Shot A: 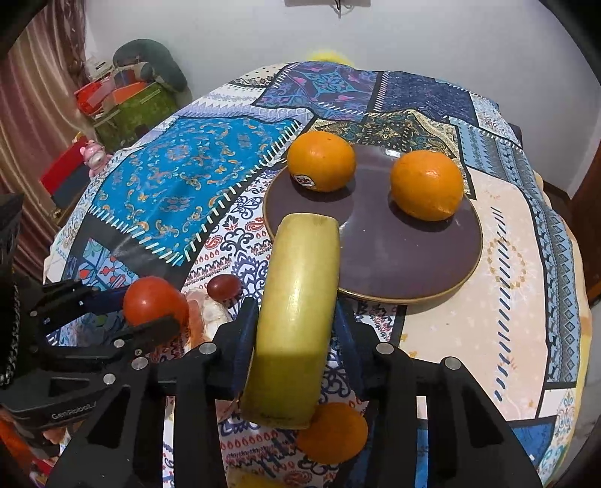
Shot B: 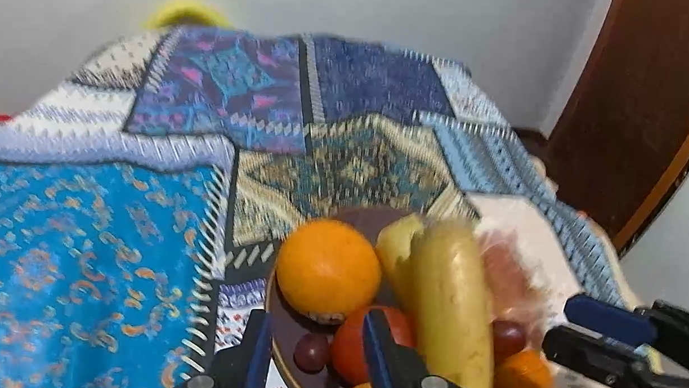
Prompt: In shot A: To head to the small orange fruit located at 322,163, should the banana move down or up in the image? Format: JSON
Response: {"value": "up"}

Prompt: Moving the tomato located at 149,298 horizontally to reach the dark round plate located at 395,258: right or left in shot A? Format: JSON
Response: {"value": "right"}

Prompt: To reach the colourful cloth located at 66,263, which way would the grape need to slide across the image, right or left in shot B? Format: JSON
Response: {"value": "left"}

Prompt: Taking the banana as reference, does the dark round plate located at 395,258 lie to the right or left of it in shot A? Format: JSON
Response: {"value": "right"}

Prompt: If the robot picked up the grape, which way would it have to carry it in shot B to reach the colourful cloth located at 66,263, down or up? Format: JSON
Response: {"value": "up"}

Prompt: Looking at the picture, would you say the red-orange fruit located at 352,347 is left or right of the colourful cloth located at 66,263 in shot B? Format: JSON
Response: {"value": "right"}

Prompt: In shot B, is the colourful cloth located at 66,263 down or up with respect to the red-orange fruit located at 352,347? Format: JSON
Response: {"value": "up"}

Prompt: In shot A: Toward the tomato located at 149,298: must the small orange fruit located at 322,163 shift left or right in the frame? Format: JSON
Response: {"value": "left"}

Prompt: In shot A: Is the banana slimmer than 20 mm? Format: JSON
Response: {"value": false}

